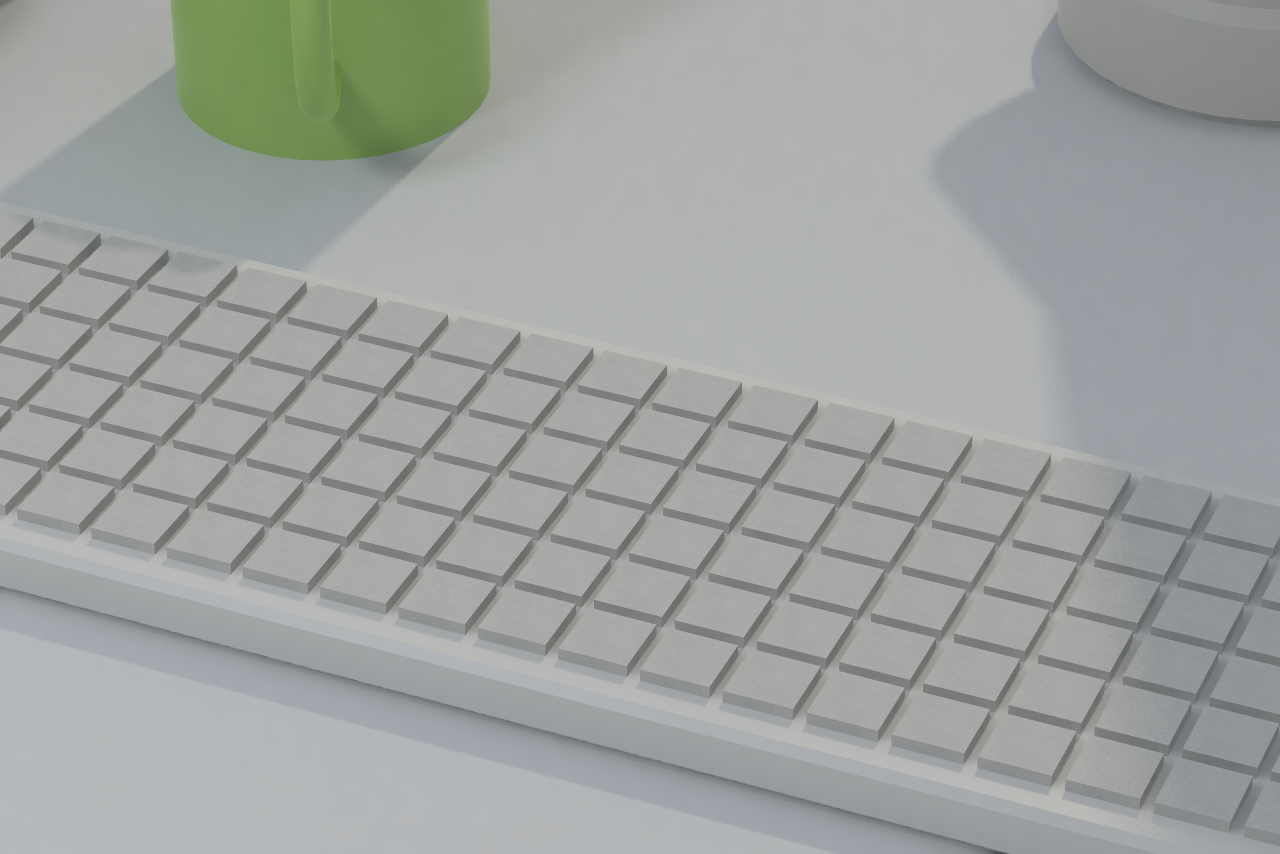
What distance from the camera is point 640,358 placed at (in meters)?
1.017

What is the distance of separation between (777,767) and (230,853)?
11.5 centimetres

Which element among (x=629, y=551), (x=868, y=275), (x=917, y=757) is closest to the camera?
(x=917, y=757)

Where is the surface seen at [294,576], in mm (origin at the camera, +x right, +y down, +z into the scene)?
(-76, 33, 940)

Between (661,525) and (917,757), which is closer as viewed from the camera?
(917,757)

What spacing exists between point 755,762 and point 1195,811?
0.093 m

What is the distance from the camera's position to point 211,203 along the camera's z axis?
1.104 m

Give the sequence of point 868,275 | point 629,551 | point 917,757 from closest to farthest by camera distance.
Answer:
point 917,757 → point 629,551 → point 868,275

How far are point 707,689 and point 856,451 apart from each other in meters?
0.095

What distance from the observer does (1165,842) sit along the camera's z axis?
2.847ft

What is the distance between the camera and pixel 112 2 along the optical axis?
3.919ft

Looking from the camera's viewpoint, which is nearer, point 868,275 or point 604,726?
point 604,726

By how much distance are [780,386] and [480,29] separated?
6.93 inches

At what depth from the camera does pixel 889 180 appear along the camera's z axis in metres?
1.112

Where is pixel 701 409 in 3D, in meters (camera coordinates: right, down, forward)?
(0.014, -0.004, 0.993)

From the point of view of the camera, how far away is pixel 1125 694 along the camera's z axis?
90.3cm

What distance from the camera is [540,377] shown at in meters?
1.006

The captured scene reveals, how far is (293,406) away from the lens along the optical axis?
99.5 centimetres

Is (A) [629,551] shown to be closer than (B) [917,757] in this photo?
No

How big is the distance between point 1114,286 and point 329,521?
225 millimetres

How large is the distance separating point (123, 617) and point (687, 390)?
5.65 inches

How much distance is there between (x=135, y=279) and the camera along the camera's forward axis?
41.01 inches

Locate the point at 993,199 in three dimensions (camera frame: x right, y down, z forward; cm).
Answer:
(9.1, -5.8, 110.4)
